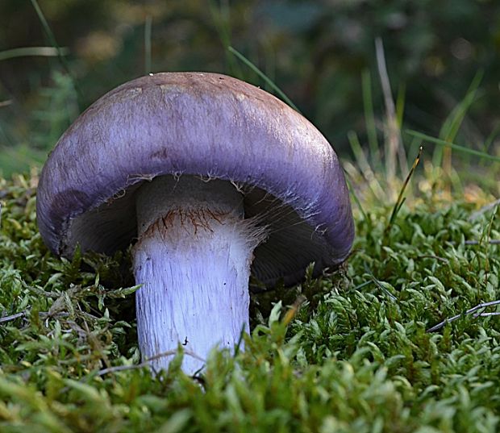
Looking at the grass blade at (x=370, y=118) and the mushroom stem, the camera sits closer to the mushroom stem.
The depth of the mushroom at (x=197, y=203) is 0.206m.
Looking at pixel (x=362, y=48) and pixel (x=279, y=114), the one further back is pixel (x=362, y=48).
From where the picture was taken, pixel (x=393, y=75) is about 0.419m away.
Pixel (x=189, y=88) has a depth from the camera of 0.191m.
